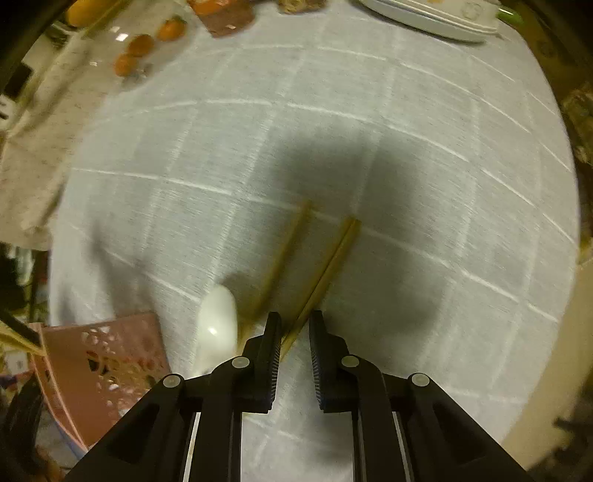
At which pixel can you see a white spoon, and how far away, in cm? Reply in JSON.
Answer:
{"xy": [217, 322], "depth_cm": 13.3}

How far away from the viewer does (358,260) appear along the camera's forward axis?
0.402 feet

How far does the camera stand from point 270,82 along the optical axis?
0.132 metres

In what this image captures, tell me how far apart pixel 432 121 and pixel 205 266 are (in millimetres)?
180

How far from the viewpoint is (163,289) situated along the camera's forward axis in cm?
14.6

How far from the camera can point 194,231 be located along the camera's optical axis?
0.141 metres

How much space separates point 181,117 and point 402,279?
8.06 inches

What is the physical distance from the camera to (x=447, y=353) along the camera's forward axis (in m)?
0.111

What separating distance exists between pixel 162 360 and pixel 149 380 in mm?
22

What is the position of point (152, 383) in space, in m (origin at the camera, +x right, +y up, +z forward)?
(-0.103, -0.087, 0.121)

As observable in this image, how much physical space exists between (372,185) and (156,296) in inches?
6.57

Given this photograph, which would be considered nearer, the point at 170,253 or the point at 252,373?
the point at 252,373

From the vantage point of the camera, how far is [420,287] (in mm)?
116

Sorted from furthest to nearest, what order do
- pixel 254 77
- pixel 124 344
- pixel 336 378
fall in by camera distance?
pixel 254 77
pixel 124 344
pixel 336 378

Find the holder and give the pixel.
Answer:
[99, 366]

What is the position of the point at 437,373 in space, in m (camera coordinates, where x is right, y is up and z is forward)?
(0.088, -0.071, 0.112)

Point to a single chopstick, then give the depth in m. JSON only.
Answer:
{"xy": [287, 252], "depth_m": 0.130}

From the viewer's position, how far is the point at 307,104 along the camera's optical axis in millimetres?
127

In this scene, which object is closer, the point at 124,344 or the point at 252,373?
the point at 252,373

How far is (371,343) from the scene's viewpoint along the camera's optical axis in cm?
12.0
